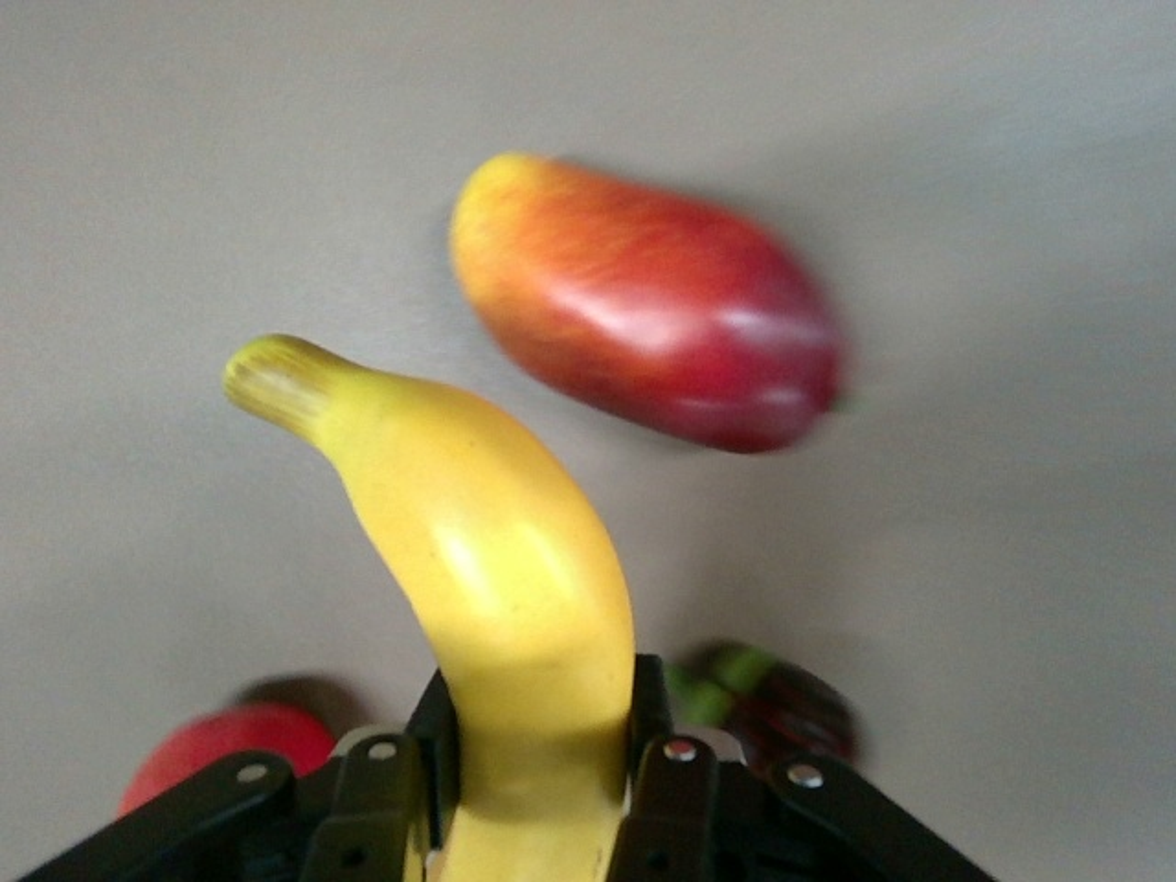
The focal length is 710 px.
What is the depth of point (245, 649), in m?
0.29
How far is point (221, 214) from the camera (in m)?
0.24
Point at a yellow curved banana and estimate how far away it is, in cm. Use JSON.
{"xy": [491, 541], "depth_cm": 12.7}
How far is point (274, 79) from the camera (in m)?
0.23
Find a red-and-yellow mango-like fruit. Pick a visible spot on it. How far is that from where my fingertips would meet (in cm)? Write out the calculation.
Where the fingertips would meet: pixel (549, 718), depth ≈ 16.4 cm
Red-and-yellow mango-like fruit: pixel (638, 298), depth ≈ 18.0 cm
Ahead = object depth − fingertip depth = 18.0 − 16.4 = 1.6 cm
Right of the fingertips ≈ 2.2 cm
Down from the fingertips ≈ -10.0 cm
Straight-line distance = √(ahead² + right² + down²) = √(1.6² + 2.2² + (-10.0)²) = 10.4 cm
